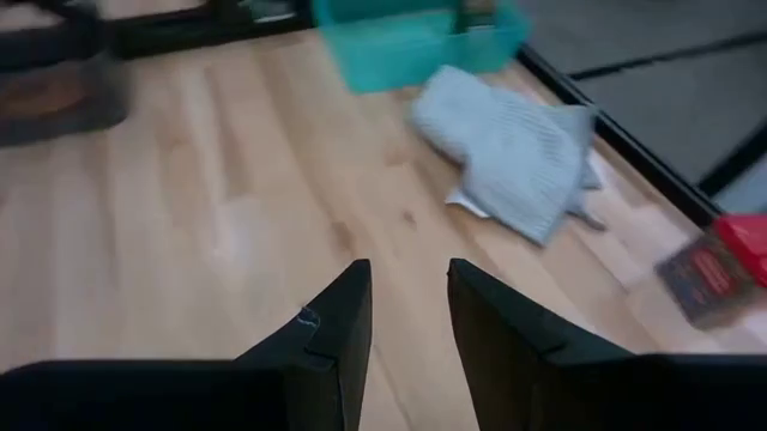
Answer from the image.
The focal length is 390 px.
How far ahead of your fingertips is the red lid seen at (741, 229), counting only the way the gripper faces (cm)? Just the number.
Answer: 18.0
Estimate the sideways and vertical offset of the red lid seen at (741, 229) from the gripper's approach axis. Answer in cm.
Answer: right by 26.8; down by 6.1
